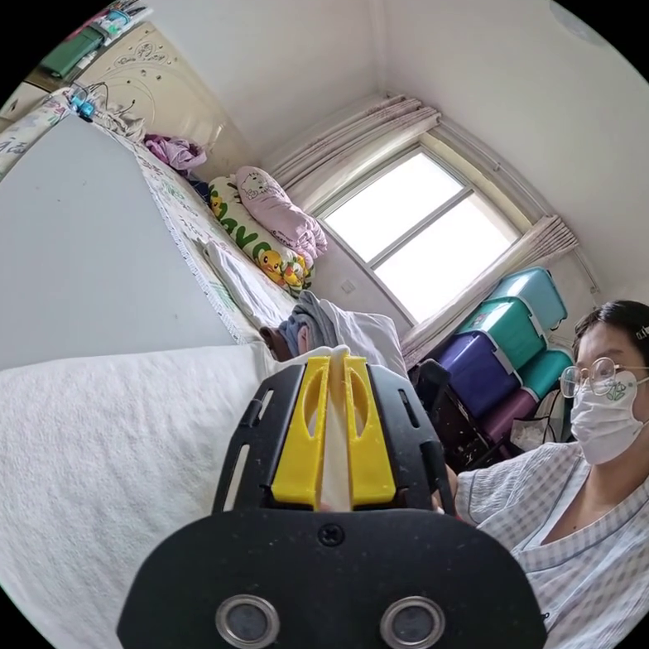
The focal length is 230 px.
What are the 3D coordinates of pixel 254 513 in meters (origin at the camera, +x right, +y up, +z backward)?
(-0.019, -0.047, -0.045)

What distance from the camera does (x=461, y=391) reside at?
1.163m

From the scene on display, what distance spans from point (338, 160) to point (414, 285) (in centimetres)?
142.1

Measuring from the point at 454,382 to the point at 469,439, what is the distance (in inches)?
13.89

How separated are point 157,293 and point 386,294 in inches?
72.84

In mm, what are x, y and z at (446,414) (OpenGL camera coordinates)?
(683, -489, -1120)

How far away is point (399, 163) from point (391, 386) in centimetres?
294.6

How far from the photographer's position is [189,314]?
0.364 metres

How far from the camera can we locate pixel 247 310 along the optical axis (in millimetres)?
634

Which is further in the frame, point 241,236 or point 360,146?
point 360,146

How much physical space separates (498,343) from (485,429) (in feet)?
1.701

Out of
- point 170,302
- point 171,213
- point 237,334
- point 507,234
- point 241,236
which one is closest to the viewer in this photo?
point 170,302

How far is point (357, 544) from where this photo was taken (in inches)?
1.47

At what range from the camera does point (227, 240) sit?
1190 millimetres

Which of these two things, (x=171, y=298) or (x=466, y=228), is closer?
(x=171, y=298)

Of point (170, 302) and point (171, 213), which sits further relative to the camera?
point (171, 213)

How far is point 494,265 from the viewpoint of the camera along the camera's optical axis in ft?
5.290

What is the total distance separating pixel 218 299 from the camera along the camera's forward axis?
53.3 cm

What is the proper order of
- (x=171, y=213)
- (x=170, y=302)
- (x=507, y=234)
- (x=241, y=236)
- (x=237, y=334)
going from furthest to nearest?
1. (x=507, y=234)
2. (x=241, y=236)
3. (x=171, y=213)
4. (x=237, y=334)
5. (x=170, y=302)

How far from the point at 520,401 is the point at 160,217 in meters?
1.860

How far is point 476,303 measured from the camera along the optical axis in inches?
62.28

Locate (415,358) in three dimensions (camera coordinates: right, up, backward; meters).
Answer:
(0.666, -0.235, -1.596)

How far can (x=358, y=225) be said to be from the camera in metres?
2.266
